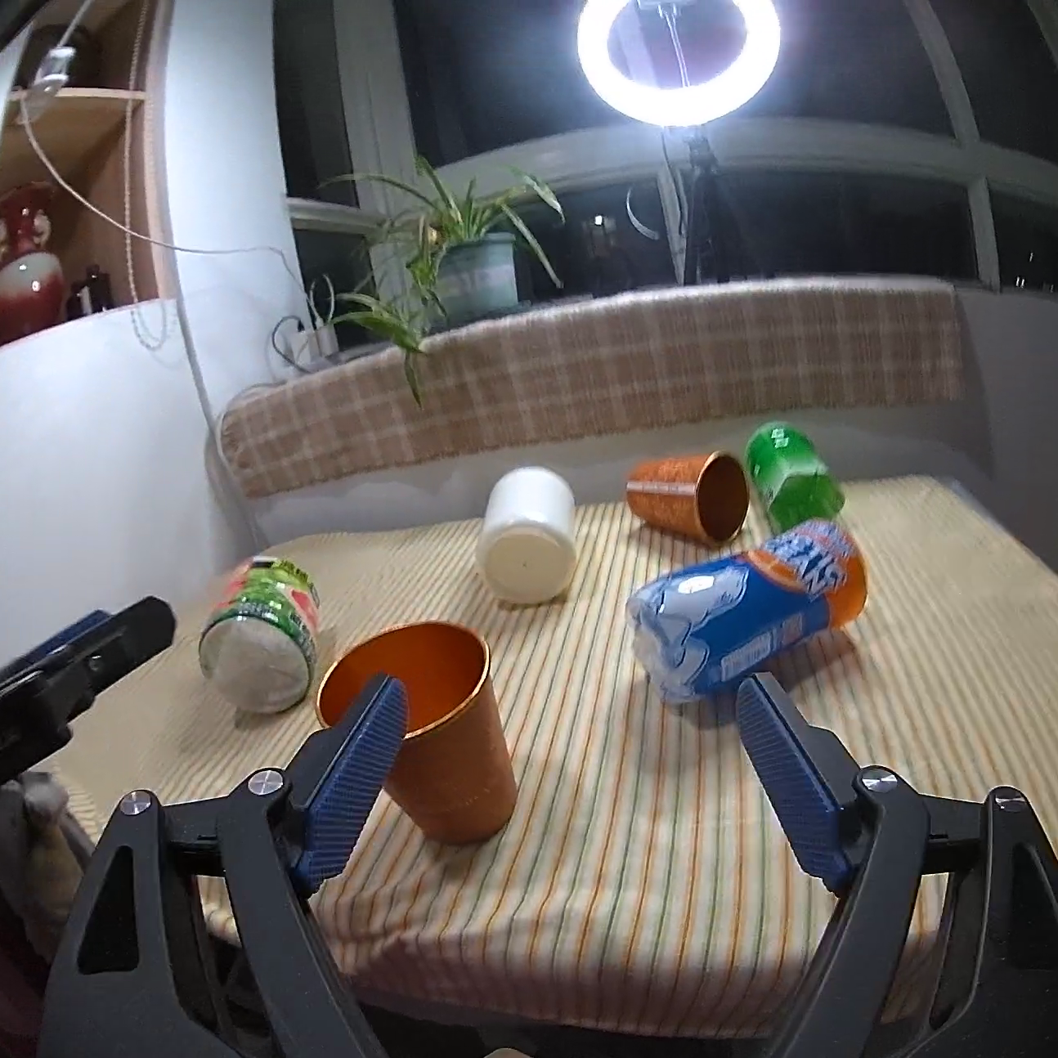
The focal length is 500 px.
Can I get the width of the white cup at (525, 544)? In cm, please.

6 centimeters.

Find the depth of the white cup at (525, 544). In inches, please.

13 inches.

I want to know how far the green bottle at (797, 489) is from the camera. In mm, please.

348 millimeters.

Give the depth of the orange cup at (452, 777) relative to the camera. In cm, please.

17 centimeters.

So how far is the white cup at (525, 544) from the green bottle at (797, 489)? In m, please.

0.20 meters.

